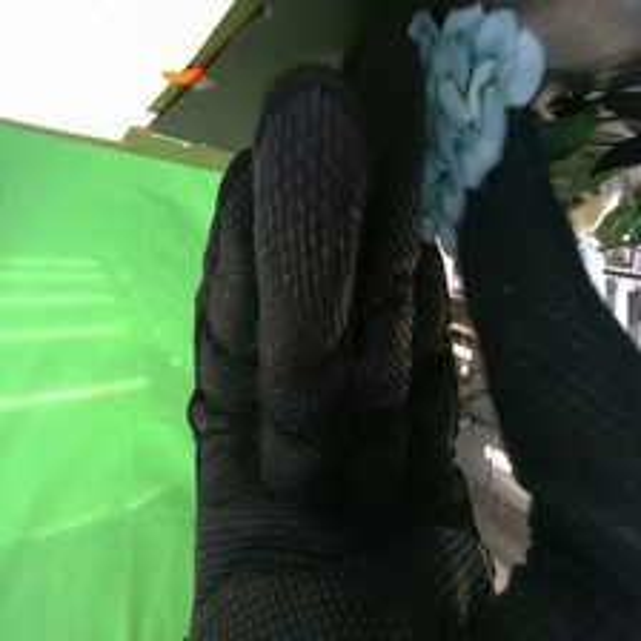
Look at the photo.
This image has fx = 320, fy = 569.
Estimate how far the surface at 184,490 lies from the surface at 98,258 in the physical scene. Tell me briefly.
I get 570mm.
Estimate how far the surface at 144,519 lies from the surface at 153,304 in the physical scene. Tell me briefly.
I get 446mm.
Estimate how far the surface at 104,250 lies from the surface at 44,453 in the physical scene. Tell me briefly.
I get 380mm.
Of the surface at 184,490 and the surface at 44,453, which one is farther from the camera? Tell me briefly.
My answer is the surface at 184,490.
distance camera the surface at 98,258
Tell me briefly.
Roughly 1001mm.
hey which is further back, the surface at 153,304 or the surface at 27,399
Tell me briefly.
Farther: the surface at 153,304
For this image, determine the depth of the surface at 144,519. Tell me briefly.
Somewhere near 1169mm.
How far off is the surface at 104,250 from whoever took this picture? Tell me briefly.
Depth: 1009mm.
